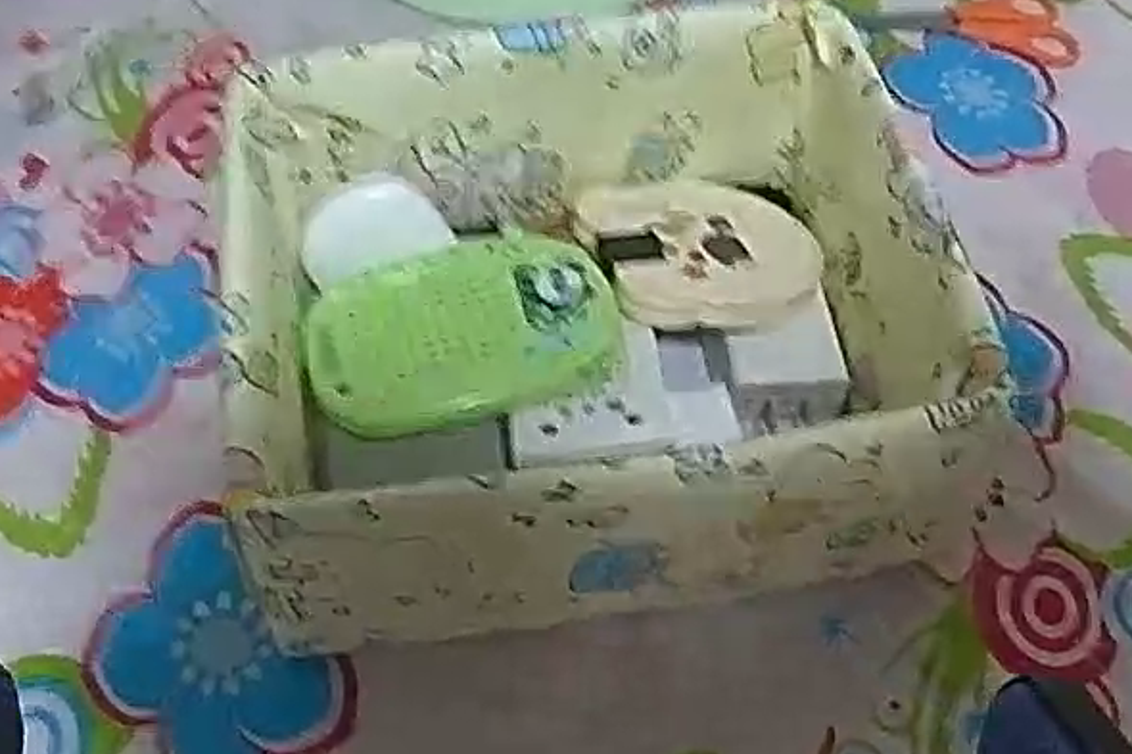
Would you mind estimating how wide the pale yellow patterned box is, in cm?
The span of the pale yellow patterned box from edge to edge is 19.6 centimetres.
